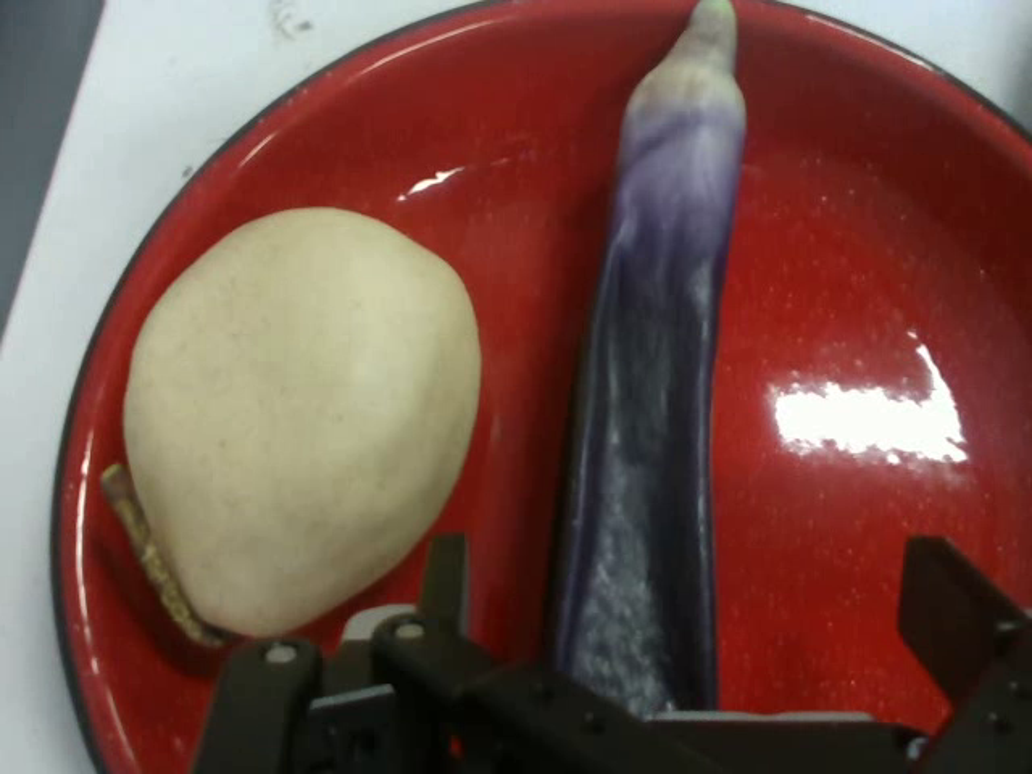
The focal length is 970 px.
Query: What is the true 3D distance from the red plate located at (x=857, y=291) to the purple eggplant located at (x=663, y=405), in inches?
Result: 3.0 in
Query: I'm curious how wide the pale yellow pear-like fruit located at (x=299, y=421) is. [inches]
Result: 3.3 in
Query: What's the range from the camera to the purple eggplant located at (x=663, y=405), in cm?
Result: 21.1 cm
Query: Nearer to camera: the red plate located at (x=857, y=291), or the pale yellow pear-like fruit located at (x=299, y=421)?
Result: The pale yellow pear-like fruit
